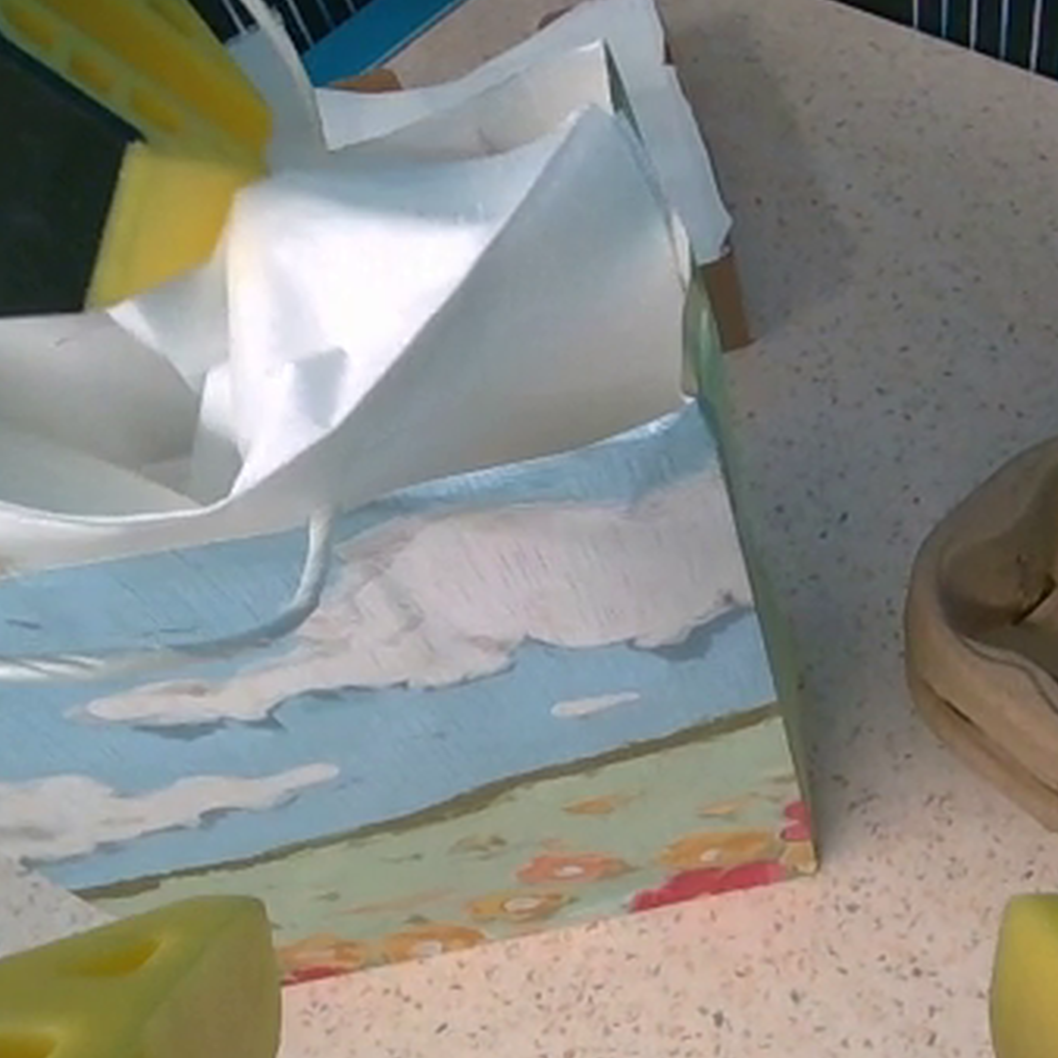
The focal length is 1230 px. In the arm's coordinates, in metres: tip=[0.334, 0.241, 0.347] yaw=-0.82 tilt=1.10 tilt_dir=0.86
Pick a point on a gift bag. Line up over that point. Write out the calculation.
Gift bag: at (392, 708)
Spot straight below the gripper: below the image
Gap right in the image ≈ -0.084 m
Gap up in the image ≈ 0.099 m
Image right, in the arm's axes = (cos(yaw), sin(yaw)) = (cos(-0.82), sin(-0.82)) = (0.682, -0.731)
Image up, in the arm's axes = (-sin(yaw), cos(yaw)) = (0.731, 0.682)
Move = gap right × image right + gap up × image up = -0.084 × (0.682, -0.731) + 0.099 × (0.731, 0.682) = (0.015, 0.129) m
Target = tip + move = (0.334, 0.241) + (0.015, 0.129) = (0.349, 0.370) m
Length of the move = √(0.015² + 0.129²) = 0.130 m
Lined up already (within 0.02 m)? 0.130 ≥ 0.02, so no
